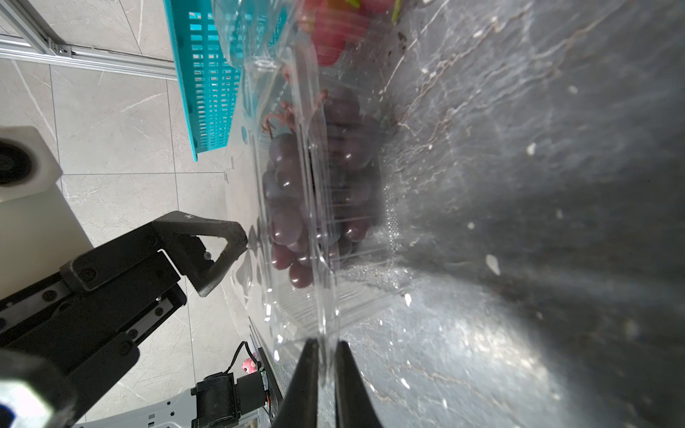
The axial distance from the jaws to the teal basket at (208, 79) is 21.8 centimetres.
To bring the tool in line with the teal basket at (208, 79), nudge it left.
